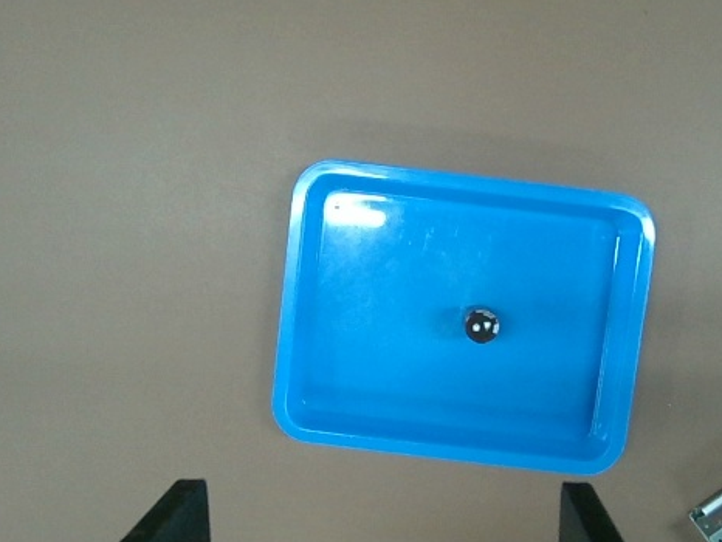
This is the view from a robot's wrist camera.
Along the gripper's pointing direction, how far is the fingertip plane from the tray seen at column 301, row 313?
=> 40.6 centimetres.
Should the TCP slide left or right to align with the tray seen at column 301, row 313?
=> Left.
